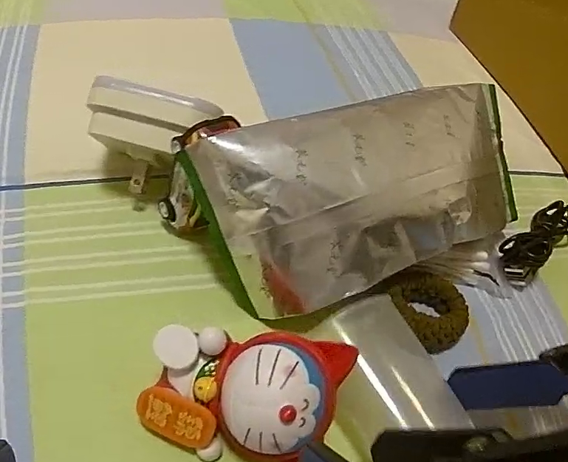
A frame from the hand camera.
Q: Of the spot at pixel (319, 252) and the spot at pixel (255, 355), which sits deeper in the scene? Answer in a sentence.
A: Between the spot at pixel (319, 252) and the spot at pixel (255, 355), the one lying at greater depth is the spot at pixel (319, 252).
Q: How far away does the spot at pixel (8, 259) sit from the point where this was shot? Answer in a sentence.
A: From the lens, the spot at pixel (8, 259) is about 23.3 centimetres away.
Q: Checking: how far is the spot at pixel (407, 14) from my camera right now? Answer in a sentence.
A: The spot at pixel (407, 14) is at a depth of 51.2 centimetres.
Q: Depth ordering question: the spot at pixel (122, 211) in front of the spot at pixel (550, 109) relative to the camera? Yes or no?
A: yes
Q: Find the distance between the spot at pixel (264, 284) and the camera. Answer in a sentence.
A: The distance from the camera to the spot at pixel (264, 284) is 23.4 centimetres.
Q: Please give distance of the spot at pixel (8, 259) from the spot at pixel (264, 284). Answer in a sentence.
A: The distance of the spot at pixel (8, 259) from the spot at pixel (264, 284) is about 11.9 centimetres.
